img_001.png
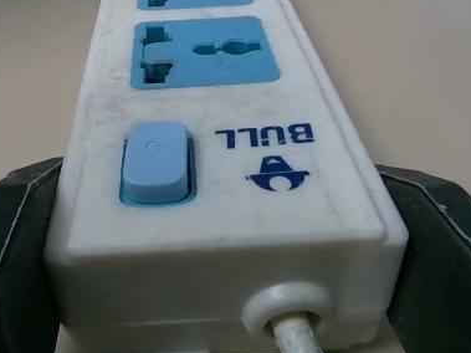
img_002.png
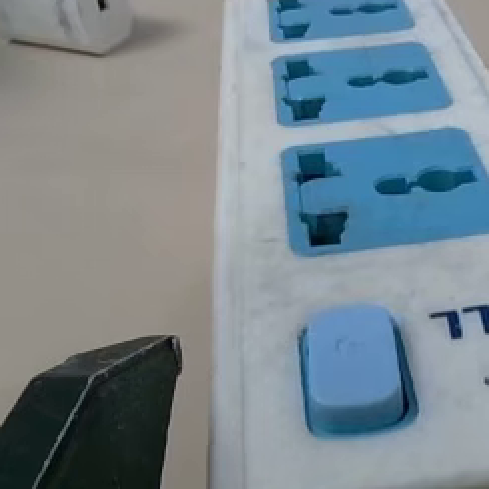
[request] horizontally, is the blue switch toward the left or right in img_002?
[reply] right
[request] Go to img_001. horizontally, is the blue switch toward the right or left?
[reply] left
